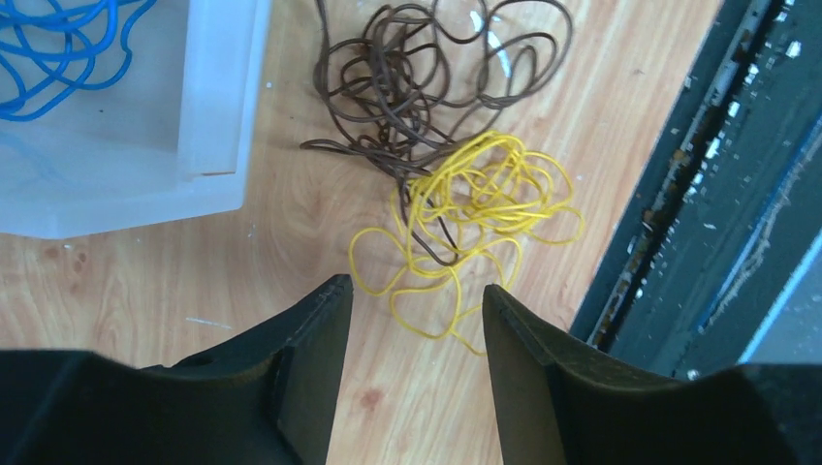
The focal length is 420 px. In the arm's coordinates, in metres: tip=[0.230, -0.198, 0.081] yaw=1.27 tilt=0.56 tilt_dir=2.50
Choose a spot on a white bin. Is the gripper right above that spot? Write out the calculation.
White bin: at (129, 159)
Where the gripper would land: (390, 225)
Gap right in the image ≈ -0.099 m
Gap up in the image ≈ 0.043 m
Image right, in the arm's axes = (cos(yaw), sin(yaw)) = (cos(1.27), sin(1.27)) = (0.296, 0.955)
Image up, in the arm's axes = (-sin(yaw), cos(yaw)) = (-0.955, 0.296)
Move = gap right × image right + gap up × image up = -0.099 × (0.296, 0.955) + 0.043 × (-0.955, 0.296) = (-0.070, -0.082) m
Goal = tip + move = (0.230, -0.198) + (-0.070, -0.082) = (0.160, -0.280) m
Length of the move = √((-0.070)² + (-0.082)²) = 0.108 m
Lined up (within 0.02 m)? 0.108 ≥ 0.02, so no
